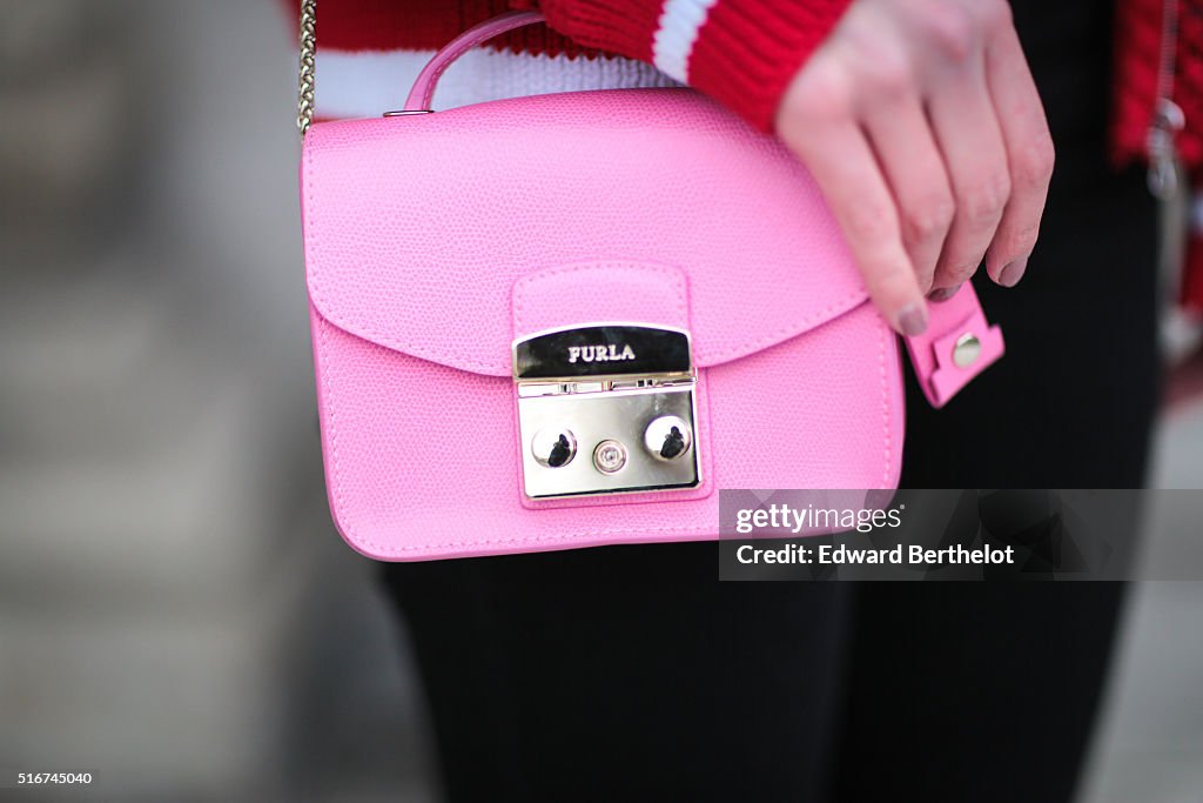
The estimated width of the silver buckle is 0.05 m.
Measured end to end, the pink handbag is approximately 0.19 m.
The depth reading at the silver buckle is 0.37 m.
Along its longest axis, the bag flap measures 0.15 m.
